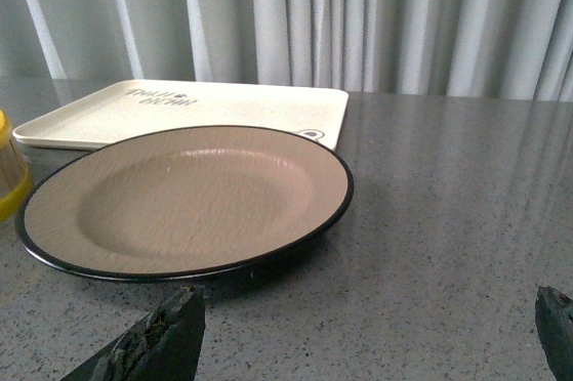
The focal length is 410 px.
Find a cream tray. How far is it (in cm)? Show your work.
Pixel: (267, 110)
Endpoints: (45, 114), (343, 114)
Size in pixels = 343 − 45 = 298 px
Physical size ≈ 40.0 cm
Distance from the camera = focal length × physical size ÷ size in pixels = 410 × 40.0 ÷ 298 = 55.0 cm
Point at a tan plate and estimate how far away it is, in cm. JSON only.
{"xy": [169, 197], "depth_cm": 33.1}
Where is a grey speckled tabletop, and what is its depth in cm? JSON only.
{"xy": [461, 222], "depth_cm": 34.6}
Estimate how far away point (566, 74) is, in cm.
66.8
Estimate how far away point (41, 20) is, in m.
0.68
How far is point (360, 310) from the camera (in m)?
0.25
